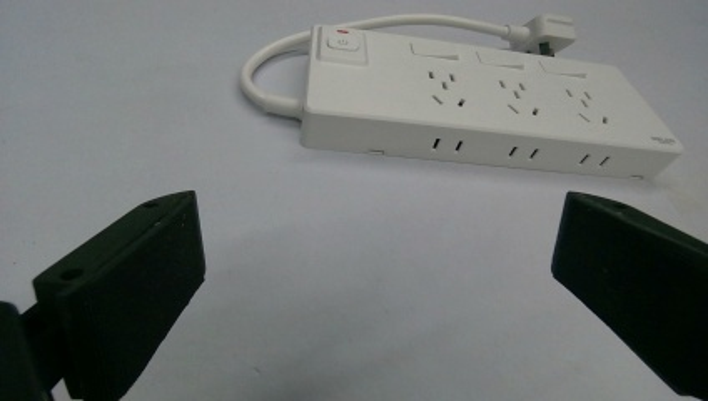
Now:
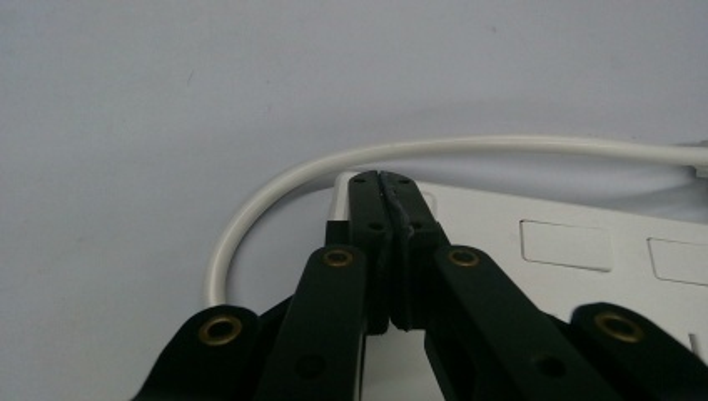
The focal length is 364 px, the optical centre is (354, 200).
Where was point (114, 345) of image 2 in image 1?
[188, 104]
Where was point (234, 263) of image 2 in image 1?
[255, 77]
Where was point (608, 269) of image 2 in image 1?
[457, 58]
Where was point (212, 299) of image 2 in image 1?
[246, 80]
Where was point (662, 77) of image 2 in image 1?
[490, 24]
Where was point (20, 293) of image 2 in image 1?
[127, 84]
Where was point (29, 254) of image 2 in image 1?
[129, 70]
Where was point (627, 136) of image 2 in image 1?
[474, 44]
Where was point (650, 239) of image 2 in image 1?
[477, 52]
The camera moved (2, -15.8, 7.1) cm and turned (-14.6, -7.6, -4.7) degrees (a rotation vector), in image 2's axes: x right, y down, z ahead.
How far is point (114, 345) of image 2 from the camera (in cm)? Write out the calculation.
Match in image 1: (188, 104)
Lens distortion: small
Corrected for the turn = (188, 104) rotated by (14.6, 7.6, 4.7) degrees = (241, -9)
Shift in y = -9 - 345 = -354 px
Pixels from centre = -9 - 200 = -209 px
Depth = (focal length * move down - pixels from centre * move ahead) / shift = (364 * (-15.8) - (-209) * 7.1) / (-354) = (-5751.2 - (-1483.9)) / (-354) = -4267.3 / (-354) = 12.1 cm
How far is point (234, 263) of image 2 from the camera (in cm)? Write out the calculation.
Match in image 1: (255, 77)
Lens distortion: small
Corrected for the turn = (255, 77) rotated by (14.6, 7.6, 4.7) degrees = (311, -41)
Shift in y = -41 - 263 = -304 px
Pixels from centre = -41 - 200 = -241 px
Depth = (focal length * move down - pixels from centre * move ahead) / shift = (364 * (-15.8) - (-241) * 7.1) / (-304) = (-5751.2 - (-1711.1)) / (-304) = -4040.1 / (-304) = 13.3 cm
